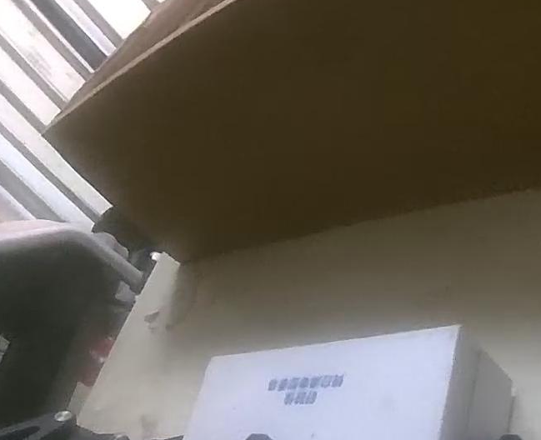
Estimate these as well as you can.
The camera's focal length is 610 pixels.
Which sits in front relative to the camera, the point at (x=227, y=187) or the point at (x=464, y=72)?
=> The point at (x=464, y=72)
What's the range from the camera to the point at (x=402, y=420)? A rough figure will do.
=> Approx. 12cm
Give me the range from the camera to the point at (x=481, y=186). A rough figure will do.
=> Approx. 25cm
How far apart, point to point, are the point at (x=464, y=72) and the point at (x=272, y=322)? A rough figure will do.
=> Approx. 15cm
the point at (x=272, y=322) or the point at (x=496, y=100) nearer to camera
=> The point at (x=496, y=100)
